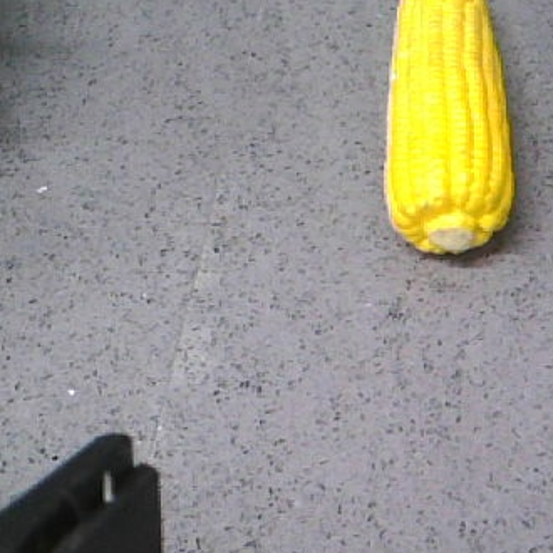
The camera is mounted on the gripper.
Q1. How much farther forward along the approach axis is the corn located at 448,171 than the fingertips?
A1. Along where the gripper points, the separation between its tips and the corn located at 448,171 is 206 mm.

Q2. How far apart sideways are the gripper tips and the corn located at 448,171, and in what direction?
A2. For the fingers to line up with the corn located at 448,171, the hand should shift 15 mm to the right.

